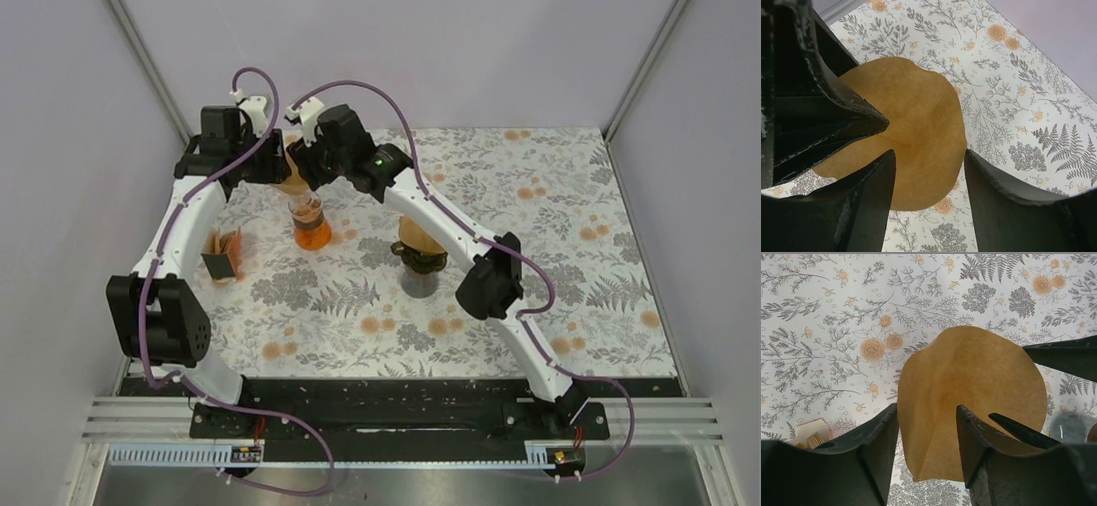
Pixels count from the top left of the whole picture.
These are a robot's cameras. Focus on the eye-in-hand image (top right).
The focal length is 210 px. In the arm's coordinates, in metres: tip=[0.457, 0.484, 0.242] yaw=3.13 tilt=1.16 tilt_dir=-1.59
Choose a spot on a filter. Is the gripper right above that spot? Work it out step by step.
Filter: pixel (913, 132)
Spot straight below the gripper: (928, 157)
Error right in the image ~ -0.012 m
Error up in the image ~ 0.024 m
Image right, in the arm's axes = (cos(yaw), sin(yaw)) = (cos(3.13), sin(3.13)) = (-1.000, 0.012)
Image up, in the arm's axes = (-sin(yaw), cos(yaw)) = (-0.012, -1.000)
Move = error right * image right + error up * image up = -0.012 * (-1.000, 0.012) + 0.024 * (-0.012, -1.000) = (0.012, -0.024) m
New position = tip + move = (0.457, 0.484) + (0.012, -0.024) = (0.469, 0.460) m
Distance to move = sqrt(0.012**2 + (-0.024)**2) = 0.027 m
Lined up (within 0.02 m)? 0.027 >= 0.02, so no
